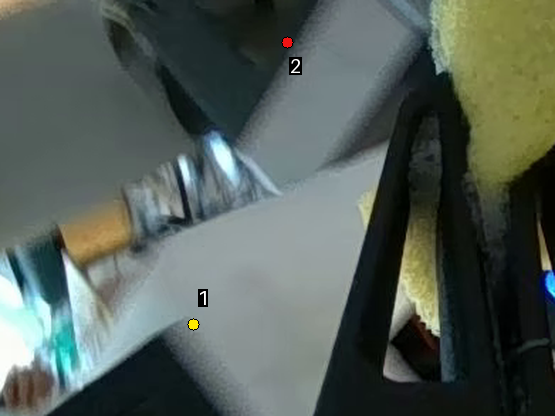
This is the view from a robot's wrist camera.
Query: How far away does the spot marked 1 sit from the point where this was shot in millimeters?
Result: 237
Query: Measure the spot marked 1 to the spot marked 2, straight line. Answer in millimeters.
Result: 289
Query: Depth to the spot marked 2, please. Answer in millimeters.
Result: 499
